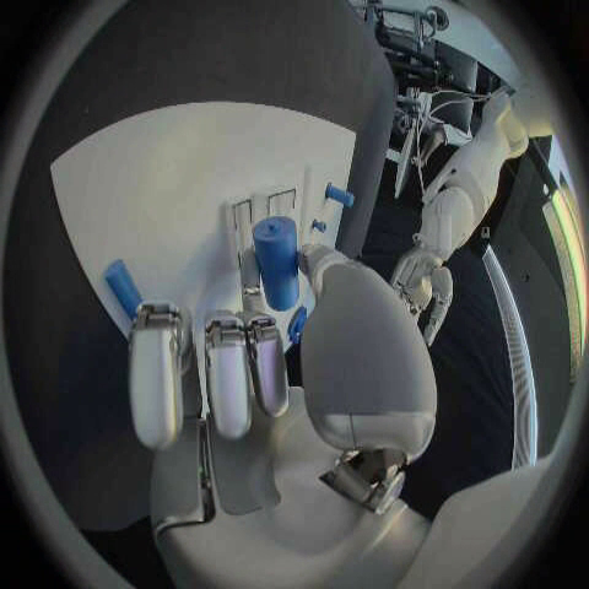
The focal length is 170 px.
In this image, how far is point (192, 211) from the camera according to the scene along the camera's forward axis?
107 millimetres

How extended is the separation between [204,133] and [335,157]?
0.21 metres

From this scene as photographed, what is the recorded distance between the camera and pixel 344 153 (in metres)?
0.24

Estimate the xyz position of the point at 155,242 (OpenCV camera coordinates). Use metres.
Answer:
(-0.097, -0.029, 0.093)

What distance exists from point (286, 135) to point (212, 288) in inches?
5.84

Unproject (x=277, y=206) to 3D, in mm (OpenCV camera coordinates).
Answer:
(-12, -69, 156)

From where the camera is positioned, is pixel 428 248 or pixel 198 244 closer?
pixel 198 244

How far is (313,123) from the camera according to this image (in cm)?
16.1

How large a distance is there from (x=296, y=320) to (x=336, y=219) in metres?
0.19

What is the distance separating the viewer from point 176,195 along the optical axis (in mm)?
92

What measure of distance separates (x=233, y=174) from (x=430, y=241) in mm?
342

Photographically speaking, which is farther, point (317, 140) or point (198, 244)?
point (317, 140)

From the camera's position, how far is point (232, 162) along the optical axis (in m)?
0.12

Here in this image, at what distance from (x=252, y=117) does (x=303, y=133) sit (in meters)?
0.07

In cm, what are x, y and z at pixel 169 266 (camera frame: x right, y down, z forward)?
(-9.5, -1.7, 11.0)

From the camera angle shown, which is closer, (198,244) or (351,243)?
(198,244)

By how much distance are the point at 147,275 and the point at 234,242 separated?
0.08 metres

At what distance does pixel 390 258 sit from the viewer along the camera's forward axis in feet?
4.09

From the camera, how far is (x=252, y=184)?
5.53 inches

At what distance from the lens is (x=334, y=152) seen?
8.62 inches

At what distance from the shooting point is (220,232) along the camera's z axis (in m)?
0.14

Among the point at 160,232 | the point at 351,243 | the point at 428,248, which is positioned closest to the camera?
the point at 160,232

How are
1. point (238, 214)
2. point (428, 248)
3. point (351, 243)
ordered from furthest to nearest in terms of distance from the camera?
point (351, 243), point (428, 248), point (238, 214)
